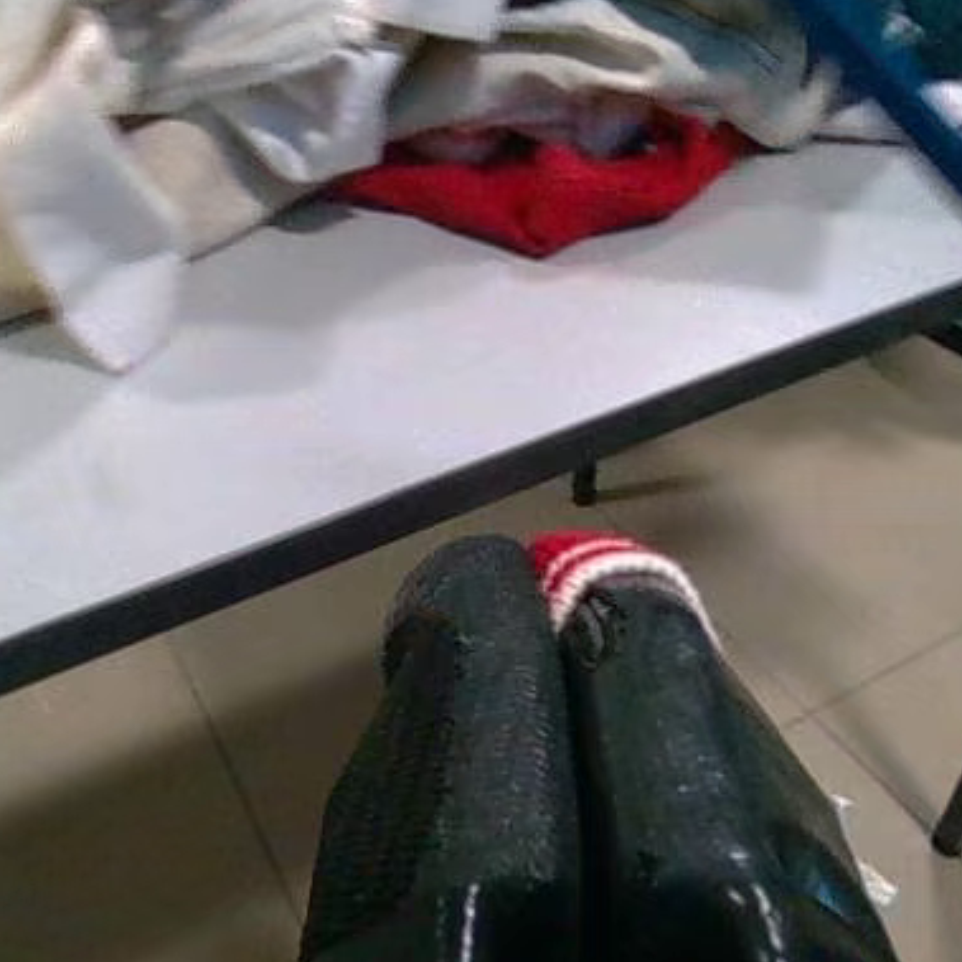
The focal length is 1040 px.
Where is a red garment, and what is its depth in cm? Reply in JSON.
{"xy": [536, 199], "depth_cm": 34.5}
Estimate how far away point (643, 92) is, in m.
0.361
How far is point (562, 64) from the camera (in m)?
0.353
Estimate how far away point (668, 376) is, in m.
0.297
